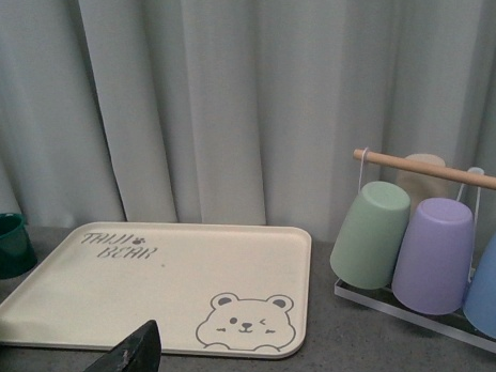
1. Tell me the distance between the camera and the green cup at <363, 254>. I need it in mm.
about 465 mm
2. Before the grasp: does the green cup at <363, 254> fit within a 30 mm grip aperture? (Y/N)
N
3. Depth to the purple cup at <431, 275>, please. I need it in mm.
about 424 mm
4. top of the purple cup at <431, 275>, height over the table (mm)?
about 162 mm
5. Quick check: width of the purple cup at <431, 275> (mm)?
about 68 mm
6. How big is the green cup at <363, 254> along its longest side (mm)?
about 121 mm
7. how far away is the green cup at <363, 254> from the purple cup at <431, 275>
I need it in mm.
about 75 mm
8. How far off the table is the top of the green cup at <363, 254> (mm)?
about 162 mm
